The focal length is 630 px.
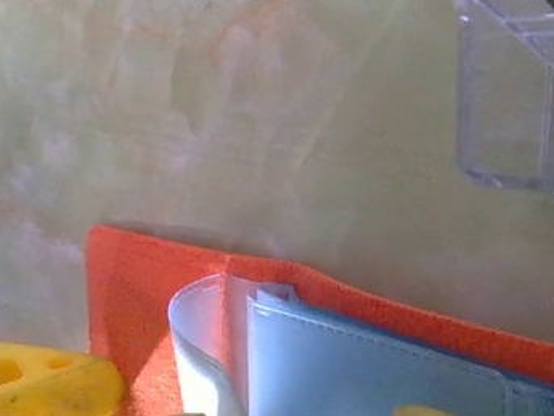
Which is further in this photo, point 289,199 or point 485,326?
point 289,199

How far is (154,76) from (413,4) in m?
0.072

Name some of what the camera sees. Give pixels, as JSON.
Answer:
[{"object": "clear plastic stand", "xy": [509, 114]}]

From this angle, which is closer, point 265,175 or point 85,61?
point 265,175

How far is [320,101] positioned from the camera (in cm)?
12.5

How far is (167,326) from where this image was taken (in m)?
0.161

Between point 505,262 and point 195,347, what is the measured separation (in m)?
0.075

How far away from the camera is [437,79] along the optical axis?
108mm

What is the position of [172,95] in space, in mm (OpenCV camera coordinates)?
(-25, -27, 153)

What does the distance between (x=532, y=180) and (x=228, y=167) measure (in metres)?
0.068

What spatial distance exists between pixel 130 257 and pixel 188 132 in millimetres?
41

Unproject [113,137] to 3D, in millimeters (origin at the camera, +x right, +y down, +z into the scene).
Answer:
(-44, -19, 170)

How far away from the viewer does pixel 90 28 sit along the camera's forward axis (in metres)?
0.172

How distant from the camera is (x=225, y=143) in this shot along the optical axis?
0.469 feet

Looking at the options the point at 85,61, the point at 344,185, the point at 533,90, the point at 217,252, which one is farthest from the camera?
the point at 85,61

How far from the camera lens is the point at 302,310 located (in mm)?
129

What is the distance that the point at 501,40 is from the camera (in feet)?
0.327

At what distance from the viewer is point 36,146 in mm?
197
